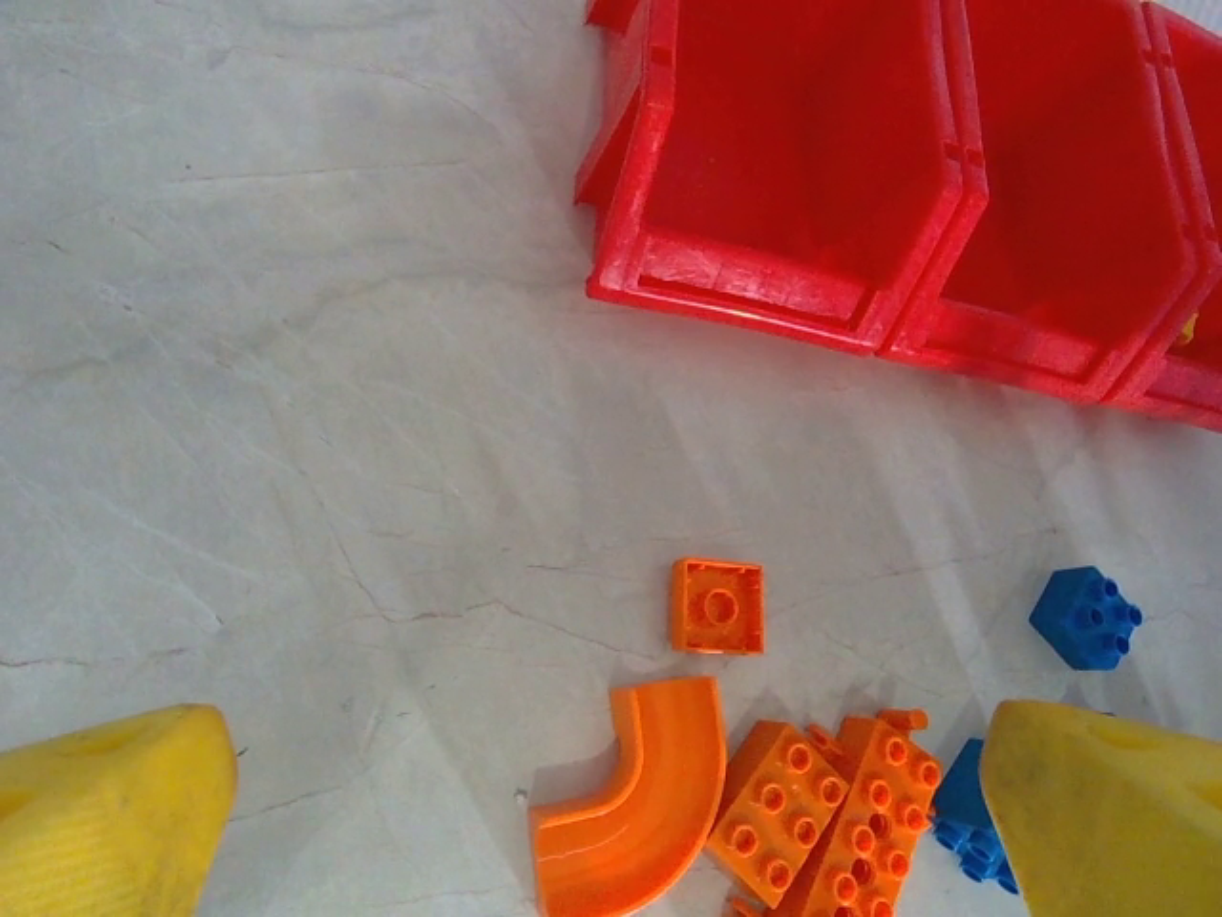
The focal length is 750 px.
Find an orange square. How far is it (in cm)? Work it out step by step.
Pixel: (715, 593)
Opposite edges: (717, 560), (717, 652)
Size in the image = 652 − 560 = 92 px
Physical size ≈ 3.2 cm
Depth = focal length × physical size / size in the image = 750 × 3.2 / 92 = 26.1 cm
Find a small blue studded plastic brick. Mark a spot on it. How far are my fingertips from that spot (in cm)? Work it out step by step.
Where the fingertips would meet: at (606, 744), depth ≈ 9.3 cm
Small blue studded plastic brick: at (1083, 616), depth ≈ 30.8 cm
Ahead = object depth − fingertip depth = 30.8 − 9.3 = 21.5 cm
Right of the fingertips ≈ 20.0 cm
Down from the fingertips ≈ 2.9 cm
Distance = √(ahead² + right² + down²) = √(21.5² + 20.0² + 2.9²) = 29.5 cm
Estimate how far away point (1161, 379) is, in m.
0.333
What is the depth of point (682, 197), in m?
0.312
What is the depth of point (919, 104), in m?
0.274
